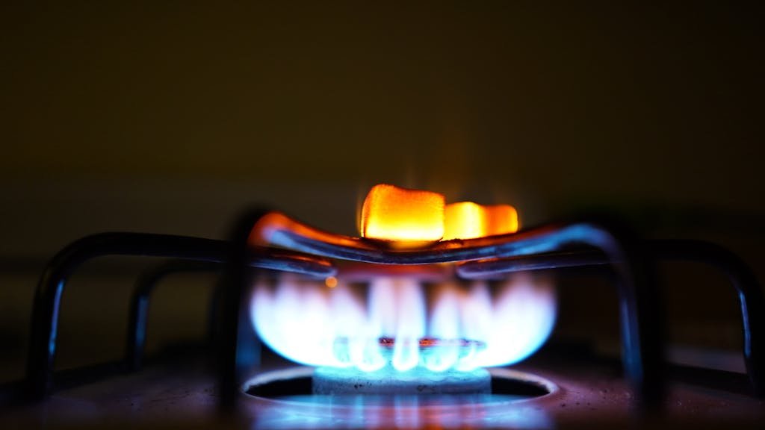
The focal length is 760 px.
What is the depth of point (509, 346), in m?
0.290
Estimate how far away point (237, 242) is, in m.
0.206
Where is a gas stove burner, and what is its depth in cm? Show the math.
Location: (399, 408)
Edges: (249, 402), (554, 399)
Size in pixels = √((554 − 249)² + (402 − 399)²) = 305 px
Physical size ≈ 9.3 cm
Distance = focal length × physical size / size in pixels = 760 × 9.3 / 305 = 23.2 cm
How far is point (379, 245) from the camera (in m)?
0.282
